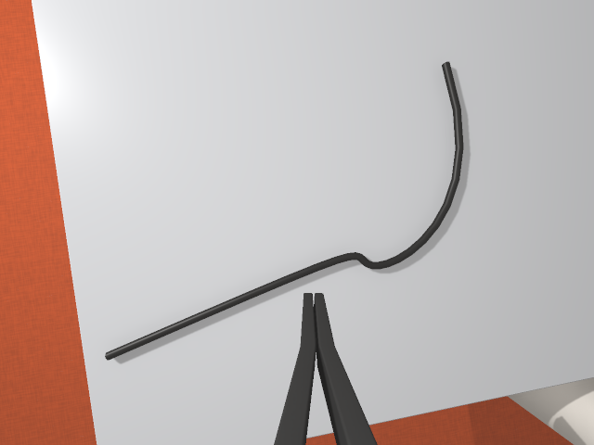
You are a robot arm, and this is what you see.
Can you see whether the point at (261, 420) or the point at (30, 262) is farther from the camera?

I think the point at (30, 262).

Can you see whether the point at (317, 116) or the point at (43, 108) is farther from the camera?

I think the point at (43, 108).

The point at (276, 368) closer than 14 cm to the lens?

no

